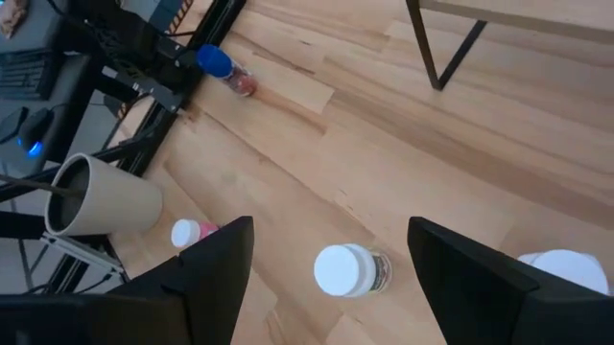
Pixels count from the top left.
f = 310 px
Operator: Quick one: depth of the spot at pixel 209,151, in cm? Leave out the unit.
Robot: 54.8
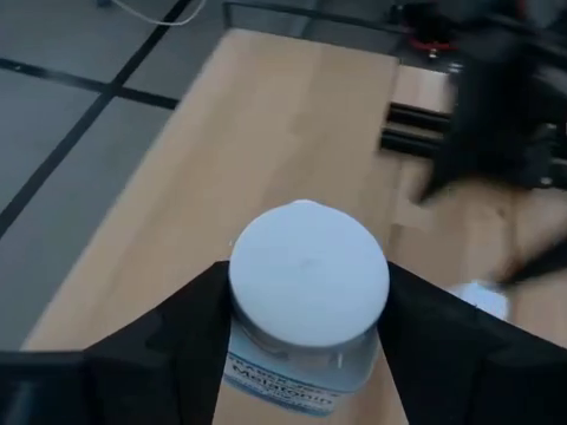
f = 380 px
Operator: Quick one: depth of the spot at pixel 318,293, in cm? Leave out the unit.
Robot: 8.9
